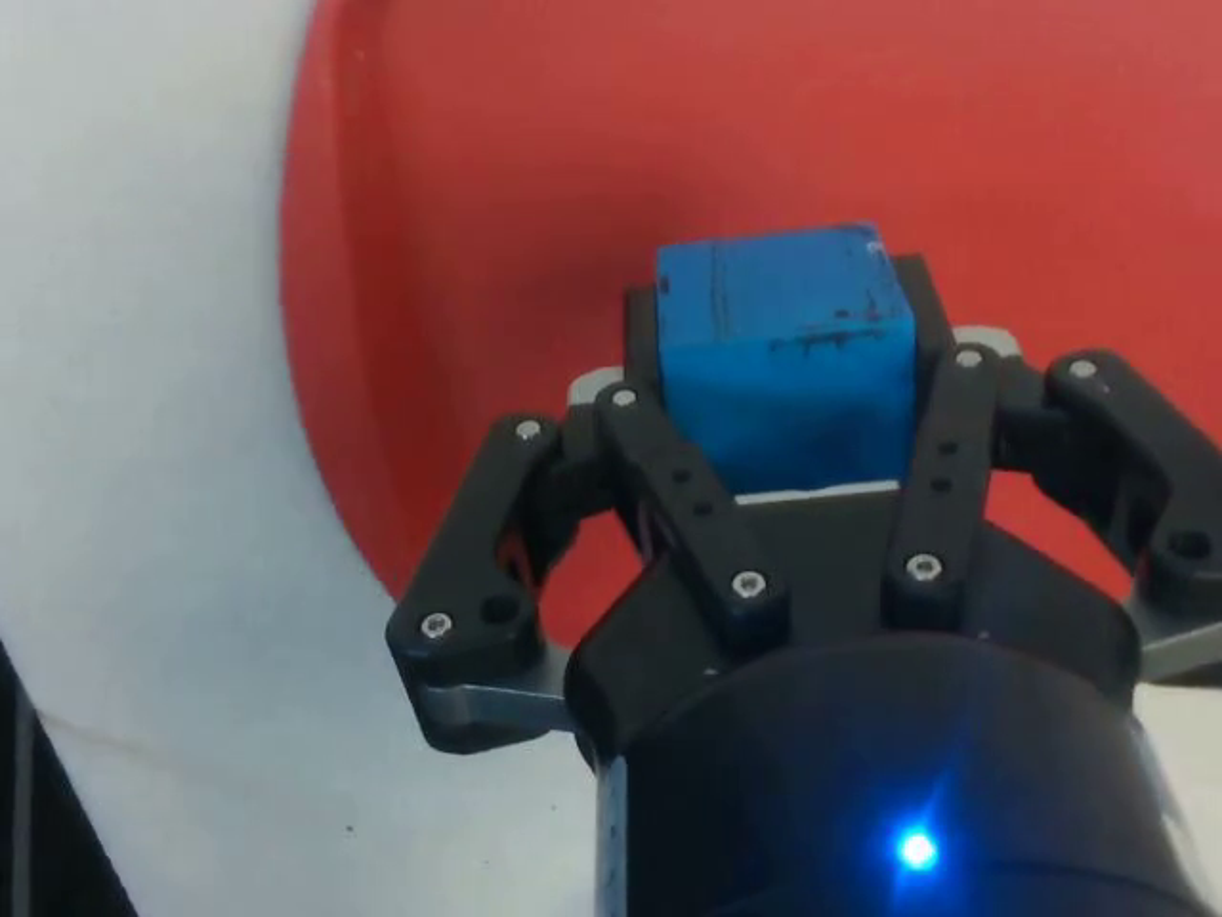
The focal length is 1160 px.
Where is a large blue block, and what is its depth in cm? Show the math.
Pixel: (812, 362)
Opposite edges: (663, 376), (913, 347)
Apparent size = sqrt((913 - 663)^2 + (376 - 347)^2) = 252 px
Physical size ≈ 4.0 cm
Distance from the camera = focal length * physical size / apparent size = 1160 * 4.0 / 252 = 18.4 cm
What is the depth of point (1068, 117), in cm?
31.6
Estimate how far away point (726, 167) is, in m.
0.324
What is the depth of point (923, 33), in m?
0.303
